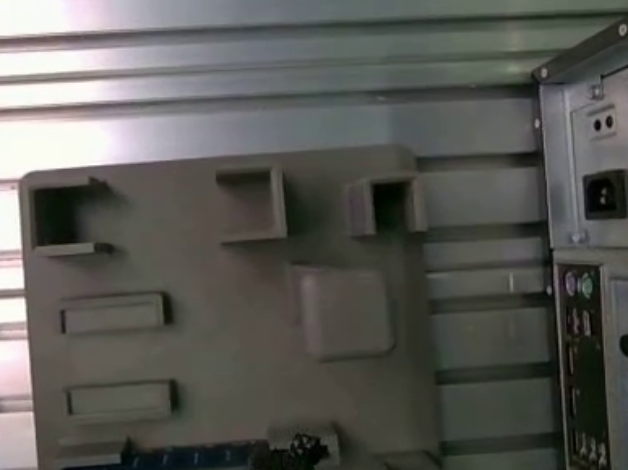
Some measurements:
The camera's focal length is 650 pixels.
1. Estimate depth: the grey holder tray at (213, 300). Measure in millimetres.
344 millimetres
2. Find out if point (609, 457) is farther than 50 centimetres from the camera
no
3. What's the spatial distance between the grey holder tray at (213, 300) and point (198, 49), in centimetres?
14.0 centimetres
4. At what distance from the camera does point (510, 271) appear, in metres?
0.375 metres
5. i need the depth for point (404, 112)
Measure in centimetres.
36.8 centimetres
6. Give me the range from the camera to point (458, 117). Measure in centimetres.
37.2 centimetres
